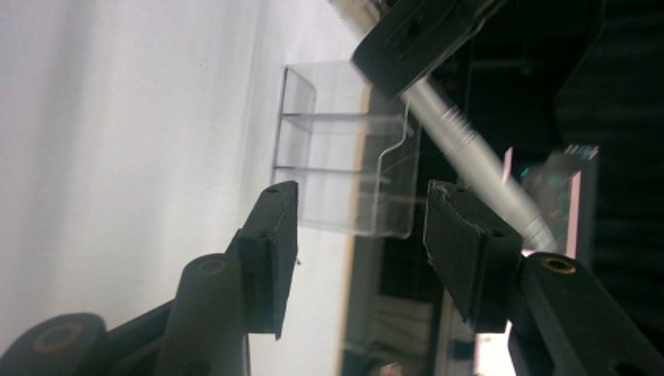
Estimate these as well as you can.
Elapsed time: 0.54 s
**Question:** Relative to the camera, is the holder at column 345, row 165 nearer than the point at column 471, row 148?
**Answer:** no

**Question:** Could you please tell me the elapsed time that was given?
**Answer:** The elapsed time given is 0.54 s.

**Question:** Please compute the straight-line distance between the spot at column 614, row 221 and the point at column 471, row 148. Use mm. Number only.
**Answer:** 2890

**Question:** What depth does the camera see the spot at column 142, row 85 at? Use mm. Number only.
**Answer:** 158

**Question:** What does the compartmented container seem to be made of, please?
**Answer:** It seems to be made of clear plastic.

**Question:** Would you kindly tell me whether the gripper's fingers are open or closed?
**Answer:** Open

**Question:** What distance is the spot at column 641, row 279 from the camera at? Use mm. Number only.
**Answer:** 2264

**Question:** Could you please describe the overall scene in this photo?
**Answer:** A dark two-fingered gripper reaches toward a clear, compartmented container near the edge of a white surface. A pale, blurry rod with a black piece attached crosses the upper right. The background on the right is mostly dark, with some blurry bright and pinkish shapes.

